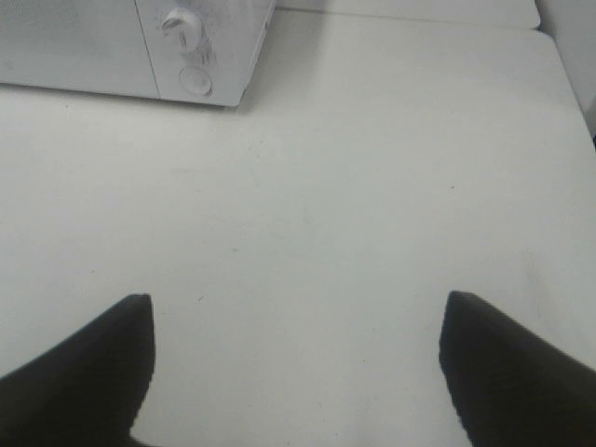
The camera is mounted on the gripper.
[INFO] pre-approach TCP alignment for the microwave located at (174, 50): Left 118 mm, then up 49 mm.
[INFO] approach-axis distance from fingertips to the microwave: 407 mm.
